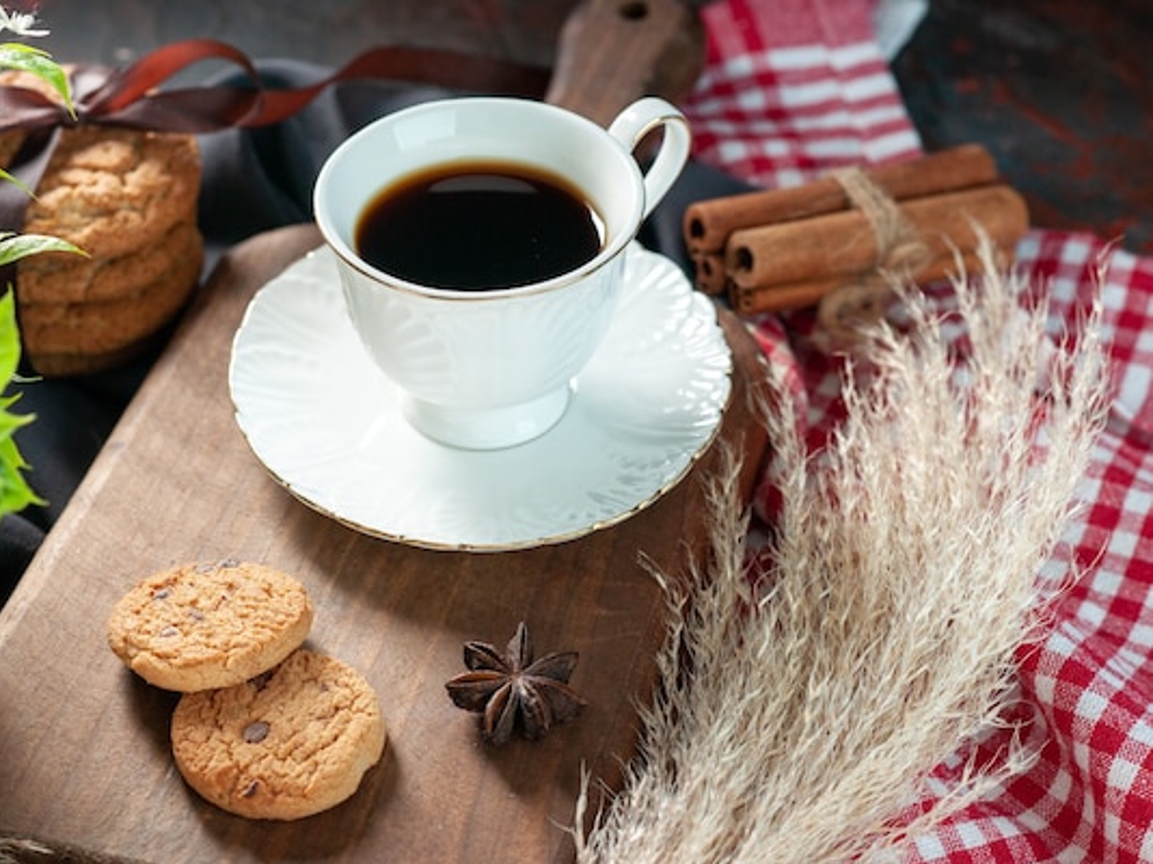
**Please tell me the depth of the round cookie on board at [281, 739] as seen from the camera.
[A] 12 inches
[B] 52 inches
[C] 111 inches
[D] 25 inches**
D

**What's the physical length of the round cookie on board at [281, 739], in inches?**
2 inches

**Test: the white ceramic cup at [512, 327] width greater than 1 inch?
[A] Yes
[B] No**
A

